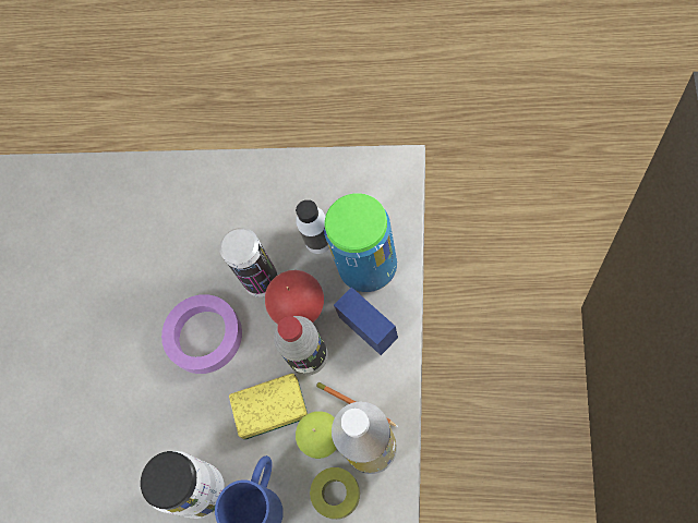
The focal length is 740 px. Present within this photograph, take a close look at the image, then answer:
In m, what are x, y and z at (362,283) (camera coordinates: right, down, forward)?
(0.019, 0.031, 1.030)

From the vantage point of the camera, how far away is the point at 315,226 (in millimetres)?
1027

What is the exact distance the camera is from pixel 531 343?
180.7 centimetres

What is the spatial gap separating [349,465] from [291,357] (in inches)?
6.54

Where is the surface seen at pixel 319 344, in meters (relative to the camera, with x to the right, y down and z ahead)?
(-0.040, 0.110, 0.970)

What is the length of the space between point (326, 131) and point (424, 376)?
2.533ft

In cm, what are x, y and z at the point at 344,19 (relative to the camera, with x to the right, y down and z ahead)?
(-1.5, -75.0, 227.8)

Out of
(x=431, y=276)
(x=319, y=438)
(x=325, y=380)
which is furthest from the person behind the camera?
(x=431, y=276)

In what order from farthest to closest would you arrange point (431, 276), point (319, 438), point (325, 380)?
point (431, 276), point (325, 380), point (319, 438)

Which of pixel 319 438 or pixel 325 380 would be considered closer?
pixel 319 438

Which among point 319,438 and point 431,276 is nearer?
point 319,438

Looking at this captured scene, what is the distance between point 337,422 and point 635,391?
0.664 m

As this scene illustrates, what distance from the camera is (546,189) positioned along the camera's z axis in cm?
196.4

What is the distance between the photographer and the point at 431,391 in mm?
1793

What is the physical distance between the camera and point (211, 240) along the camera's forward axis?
1133mm

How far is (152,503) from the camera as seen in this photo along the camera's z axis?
865mm

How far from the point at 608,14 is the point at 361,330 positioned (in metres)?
1.603

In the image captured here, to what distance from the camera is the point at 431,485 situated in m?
1.709

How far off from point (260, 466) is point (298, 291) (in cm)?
23.4

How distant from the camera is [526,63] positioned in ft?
6.978

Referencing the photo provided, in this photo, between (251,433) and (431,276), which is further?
(431,276)

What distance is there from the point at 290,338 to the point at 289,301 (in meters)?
0.090

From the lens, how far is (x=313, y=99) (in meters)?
2.175
